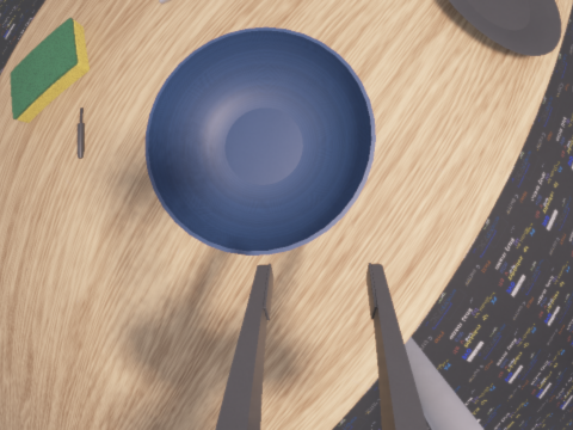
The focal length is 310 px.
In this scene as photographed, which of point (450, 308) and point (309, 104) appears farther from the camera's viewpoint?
point (450, 308)

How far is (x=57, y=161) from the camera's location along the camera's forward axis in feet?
0.885

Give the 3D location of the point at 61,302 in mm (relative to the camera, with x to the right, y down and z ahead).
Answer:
(-263, 99, 278)

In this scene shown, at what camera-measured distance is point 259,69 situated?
234 millimetres

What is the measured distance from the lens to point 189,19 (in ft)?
0.834

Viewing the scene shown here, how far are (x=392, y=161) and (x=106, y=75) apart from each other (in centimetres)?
30.1

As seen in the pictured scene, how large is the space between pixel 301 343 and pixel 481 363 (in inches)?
42.59

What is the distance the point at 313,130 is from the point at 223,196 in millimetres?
92

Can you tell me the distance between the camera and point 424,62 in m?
0.243

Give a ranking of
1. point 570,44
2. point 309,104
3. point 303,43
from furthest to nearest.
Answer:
point 570,44, point 309,104, point 303,43

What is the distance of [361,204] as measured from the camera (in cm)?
25.3

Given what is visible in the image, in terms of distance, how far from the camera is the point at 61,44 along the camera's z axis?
0.235m

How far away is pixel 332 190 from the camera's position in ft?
0.753

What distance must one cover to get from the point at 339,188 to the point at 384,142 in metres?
0.067

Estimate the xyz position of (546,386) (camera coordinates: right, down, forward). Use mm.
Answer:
(1194, 828, 896)

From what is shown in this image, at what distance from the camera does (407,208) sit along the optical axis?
0.824 ft

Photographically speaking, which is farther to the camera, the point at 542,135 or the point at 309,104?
the point at 542,135
